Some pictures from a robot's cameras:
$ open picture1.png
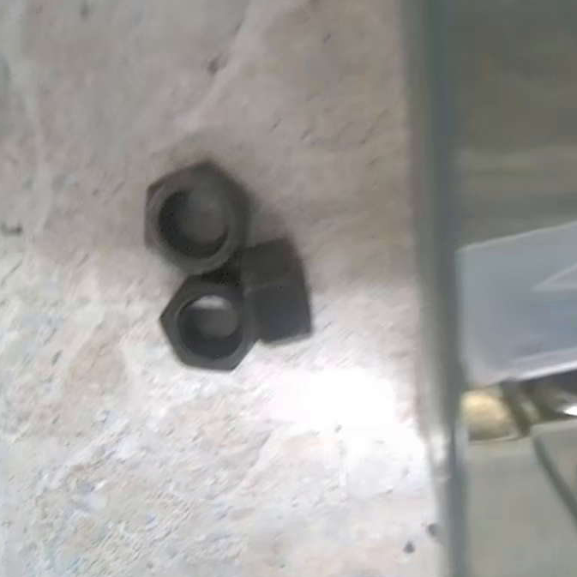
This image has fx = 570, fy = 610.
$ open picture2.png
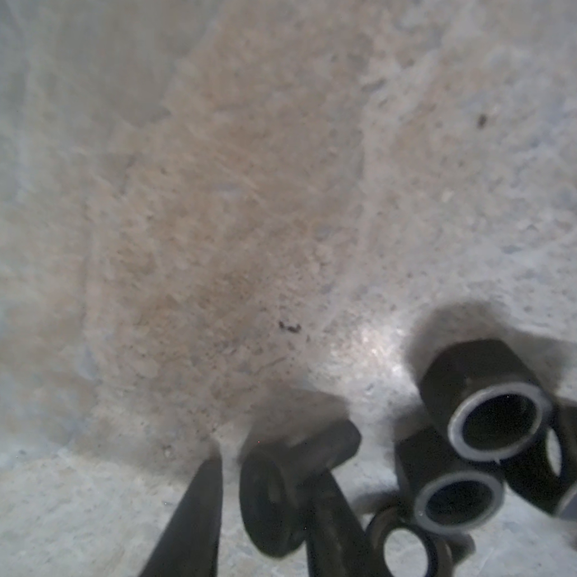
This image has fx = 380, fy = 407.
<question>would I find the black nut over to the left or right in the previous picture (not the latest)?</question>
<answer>left</answer>
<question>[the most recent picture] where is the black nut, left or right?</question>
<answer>right</answer>
